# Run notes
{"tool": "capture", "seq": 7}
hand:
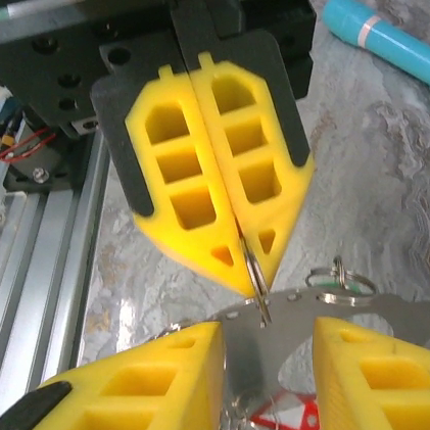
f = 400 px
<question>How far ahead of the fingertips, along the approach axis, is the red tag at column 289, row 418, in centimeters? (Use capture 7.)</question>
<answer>8.9</answer>
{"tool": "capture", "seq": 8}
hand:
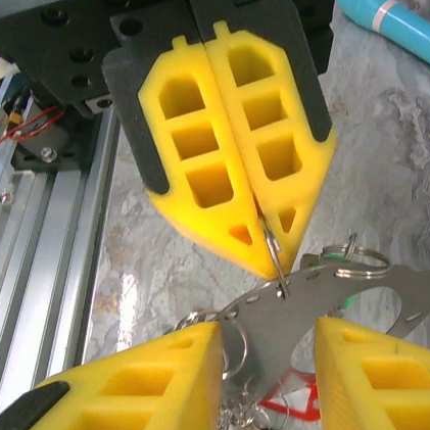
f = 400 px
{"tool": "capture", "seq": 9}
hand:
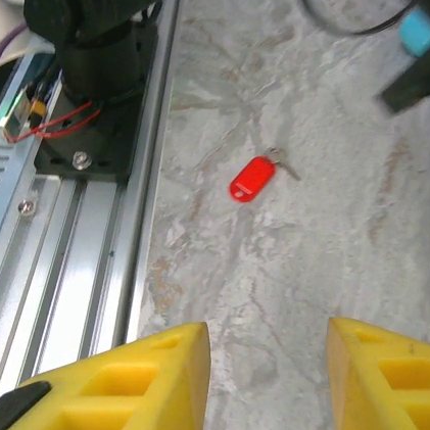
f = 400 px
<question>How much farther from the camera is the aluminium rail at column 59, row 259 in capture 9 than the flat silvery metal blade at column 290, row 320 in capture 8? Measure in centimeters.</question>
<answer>15.1</answer>
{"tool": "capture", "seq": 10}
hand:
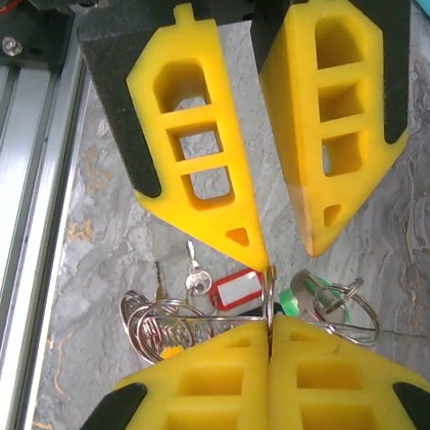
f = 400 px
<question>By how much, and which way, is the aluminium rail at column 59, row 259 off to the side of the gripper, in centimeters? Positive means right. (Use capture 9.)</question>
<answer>-13.9</answer>
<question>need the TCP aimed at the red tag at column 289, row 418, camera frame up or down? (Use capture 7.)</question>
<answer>down</answer>
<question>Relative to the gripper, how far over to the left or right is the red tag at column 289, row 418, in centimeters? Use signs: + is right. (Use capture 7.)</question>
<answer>1.4</answer>
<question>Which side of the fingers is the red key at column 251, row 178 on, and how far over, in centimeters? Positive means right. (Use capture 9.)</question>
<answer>-1.1</answer>
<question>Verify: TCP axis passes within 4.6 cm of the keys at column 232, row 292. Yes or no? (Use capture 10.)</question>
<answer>No.</answer>
